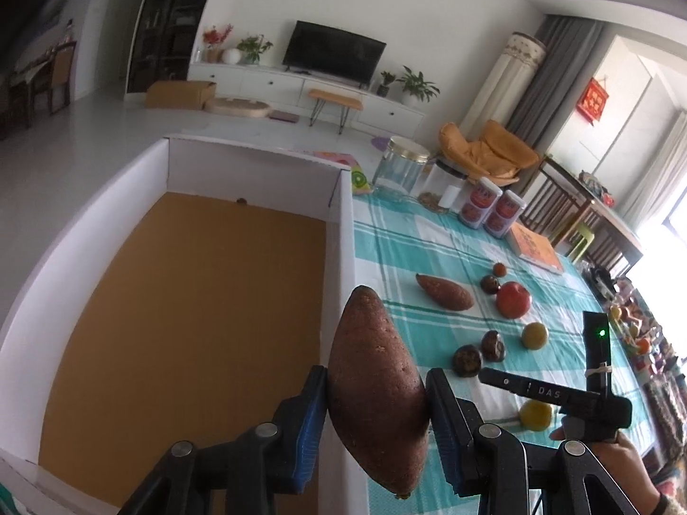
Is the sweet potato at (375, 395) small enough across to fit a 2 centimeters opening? No
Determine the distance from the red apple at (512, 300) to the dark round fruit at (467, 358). 17.3 centimeters
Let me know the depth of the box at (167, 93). 156.1 centimeters
